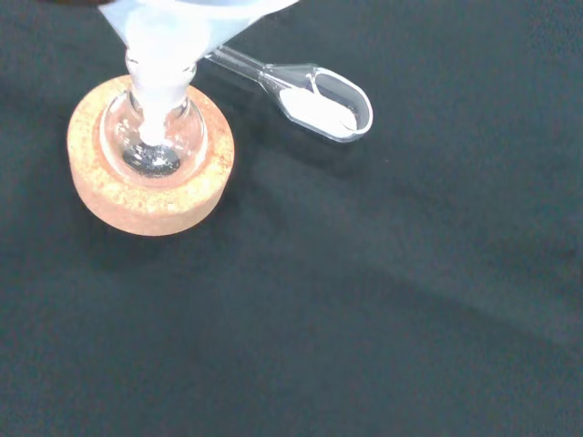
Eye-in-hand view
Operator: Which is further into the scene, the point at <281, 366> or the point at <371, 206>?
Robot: The point at <371, 206>.
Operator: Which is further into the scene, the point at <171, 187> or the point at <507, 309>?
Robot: The point at <507, 309>.
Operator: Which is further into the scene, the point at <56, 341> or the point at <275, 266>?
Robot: The point at <275, 266>.
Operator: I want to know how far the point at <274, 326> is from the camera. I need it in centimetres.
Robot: 28.5 cm.
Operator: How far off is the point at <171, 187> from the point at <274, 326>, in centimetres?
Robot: 8.8 cm.
